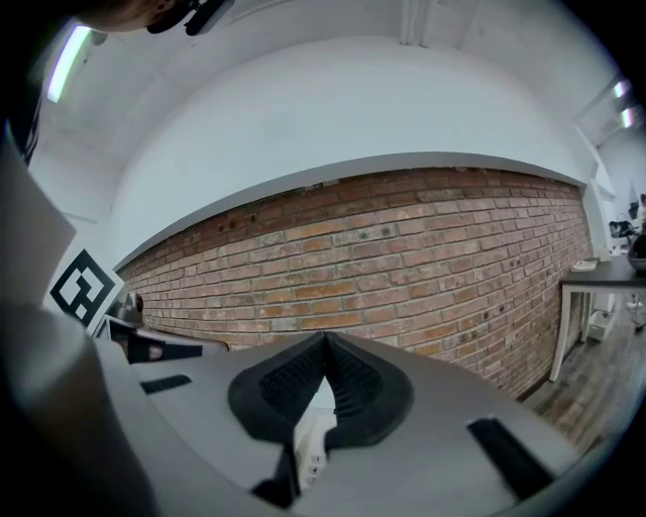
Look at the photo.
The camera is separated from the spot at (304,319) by 0.562m.
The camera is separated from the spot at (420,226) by 0.527m.
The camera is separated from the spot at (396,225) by 0.542m.
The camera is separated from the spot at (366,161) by 0.460m.
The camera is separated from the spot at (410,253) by 0.524m.
